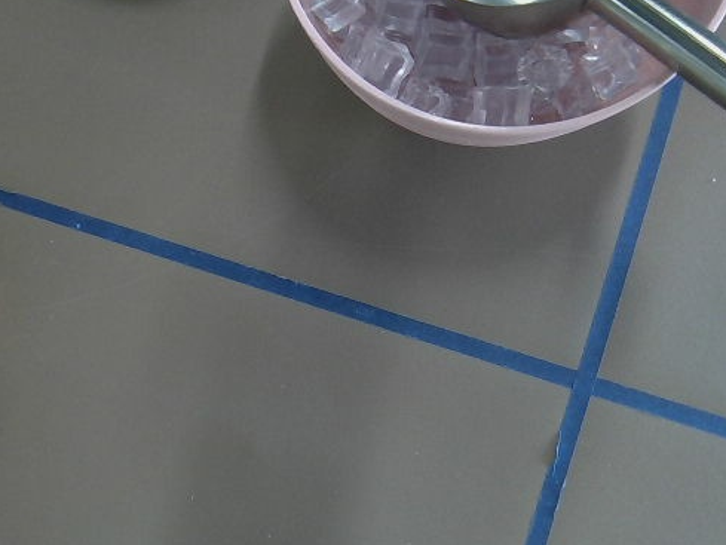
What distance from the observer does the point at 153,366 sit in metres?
0.366

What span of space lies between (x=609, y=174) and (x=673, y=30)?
4.32 inches

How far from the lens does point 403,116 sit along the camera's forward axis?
30.3 cm

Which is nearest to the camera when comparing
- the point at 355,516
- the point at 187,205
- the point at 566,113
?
the point at 566,113

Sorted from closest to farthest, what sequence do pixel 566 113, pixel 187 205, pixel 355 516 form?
pixel 566 113 → pixel 355 516 → pixel 187 205

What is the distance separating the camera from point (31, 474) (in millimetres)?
359

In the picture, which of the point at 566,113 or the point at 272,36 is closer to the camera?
the point at 566,113

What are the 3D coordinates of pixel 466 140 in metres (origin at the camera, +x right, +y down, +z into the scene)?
(0.046, -0.058, 0.307)

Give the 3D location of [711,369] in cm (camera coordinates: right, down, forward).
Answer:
(18.0, 5.0, 36.3)

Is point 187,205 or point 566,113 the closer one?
point 566,113

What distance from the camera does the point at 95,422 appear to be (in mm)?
363

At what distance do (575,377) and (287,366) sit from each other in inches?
5.96

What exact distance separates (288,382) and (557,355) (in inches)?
5.61

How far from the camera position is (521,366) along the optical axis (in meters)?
0.363

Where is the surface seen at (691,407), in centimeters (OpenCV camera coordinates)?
(16.9, 7.0, 36.0)

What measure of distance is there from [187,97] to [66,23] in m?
0.086

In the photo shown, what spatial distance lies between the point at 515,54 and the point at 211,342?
0.212m

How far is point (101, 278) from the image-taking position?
1.224 feet

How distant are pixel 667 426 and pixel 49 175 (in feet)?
1.181

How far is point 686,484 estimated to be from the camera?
13.97 inches

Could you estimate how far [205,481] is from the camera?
35.8 centimetres

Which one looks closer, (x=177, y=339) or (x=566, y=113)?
(x=566, y=113)

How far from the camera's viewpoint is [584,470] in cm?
35.6
